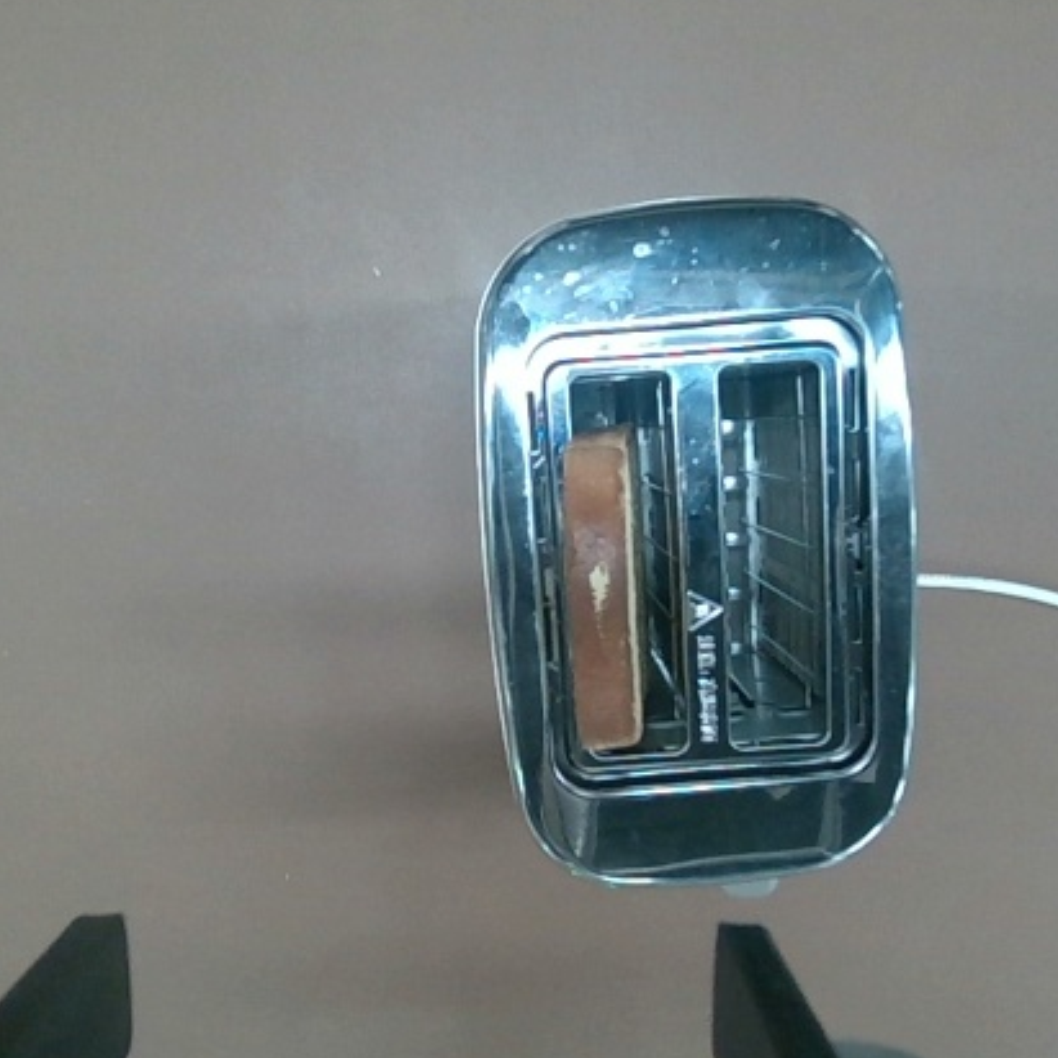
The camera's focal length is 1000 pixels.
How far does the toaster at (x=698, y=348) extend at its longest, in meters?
0.248 meters.
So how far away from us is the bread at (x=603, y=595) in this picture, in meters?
0.312 meters.
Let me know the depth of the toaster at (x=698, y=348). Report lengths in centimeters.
34.7 centimeters.
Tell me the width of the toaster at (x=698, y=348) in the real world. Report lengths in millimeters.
155 millimeters.
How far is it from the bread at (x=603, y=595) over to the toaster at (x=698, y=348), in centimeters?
10.0 centimeters.
